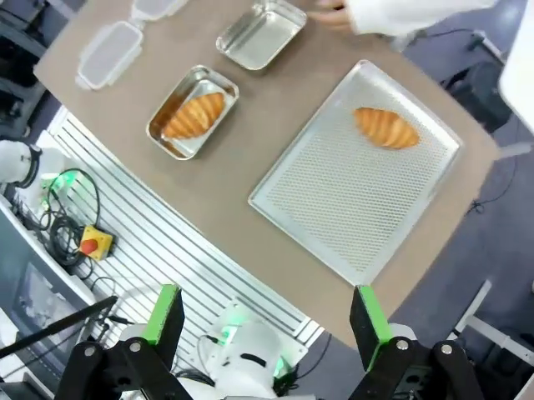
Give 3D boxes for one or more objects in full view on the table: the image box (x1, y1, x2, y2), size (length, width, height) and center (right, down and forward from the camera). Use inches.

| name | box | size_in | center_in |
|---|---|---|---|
| rectangular metal container | [146, 66, 239, 160] | [7.7, 4.8, 1.8] | [-6.2, -7.3, 23.9] |

